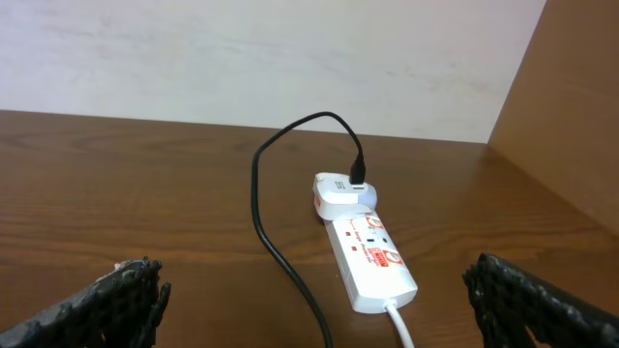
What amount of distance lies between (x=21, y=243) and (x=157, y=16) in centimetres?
37.1

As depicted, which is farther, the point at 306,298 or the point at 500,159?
the point at 500,159

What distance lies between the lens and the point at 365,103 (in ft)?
2.049

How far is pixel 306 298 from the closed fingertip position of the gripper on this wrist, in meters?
0.207

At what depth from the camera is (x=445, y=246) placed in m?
0.382

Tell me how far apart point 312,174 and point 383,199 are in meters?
0.111

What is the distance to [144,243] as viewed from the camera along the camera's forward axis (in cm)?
31.5

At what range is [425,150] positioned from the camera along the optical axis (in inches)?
24.96

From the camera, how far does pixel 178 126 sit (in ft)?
1.850

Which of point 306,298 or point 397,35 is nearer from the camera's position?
point 306,298

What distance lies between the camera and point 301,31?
0.537 metres

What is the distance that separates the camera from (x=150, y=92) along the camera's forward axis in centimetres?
54.6

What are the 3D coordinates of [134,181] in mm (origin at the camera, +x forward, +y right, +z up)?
(404, -222, -11)

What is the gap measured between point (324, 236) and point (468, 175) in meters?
0.345

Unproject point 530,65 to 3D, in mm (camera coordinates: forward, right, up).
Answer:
(613, 442, 212)

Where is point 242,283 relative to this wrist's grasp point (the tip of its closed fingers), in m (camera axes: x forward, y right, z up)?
(0.195, -0.059, -0.068)

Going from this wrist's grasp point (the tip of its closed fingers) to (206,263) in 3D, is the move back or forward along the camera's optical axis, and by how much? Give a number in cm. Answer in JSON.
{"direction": "forward", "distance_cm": 21.0}

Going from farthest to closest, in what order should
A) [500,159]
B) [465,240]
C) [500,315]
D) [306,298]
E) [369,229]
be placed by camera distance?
1. [500,159]
2. [465,240]
3. [369,229]
4. [306,298]
5. [500,315]

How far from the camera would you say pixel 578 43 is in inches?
20.51

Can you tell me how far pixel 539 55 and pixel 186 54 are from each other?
0.651 meters

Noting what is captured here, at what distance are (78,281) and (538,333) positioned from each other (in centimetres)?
32.3

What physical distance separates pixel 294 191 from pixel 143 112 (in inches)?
13.13

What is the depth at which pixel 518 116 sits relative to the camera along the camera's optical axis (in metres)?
0.642

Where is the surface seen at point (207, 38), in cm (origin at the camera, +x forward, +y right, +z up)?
(51.8, -16.5, 22.3)

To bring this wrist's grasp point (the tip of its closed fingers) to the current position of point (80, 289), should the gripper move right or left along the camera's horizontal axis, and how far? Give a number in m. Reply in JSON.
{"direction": "left", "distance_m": 0.190}

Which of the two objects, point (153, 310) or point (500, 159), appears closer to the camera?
point (153, 310)

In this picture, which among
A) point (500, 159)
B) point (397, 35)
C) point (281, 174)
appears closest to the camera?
point (281, 174)
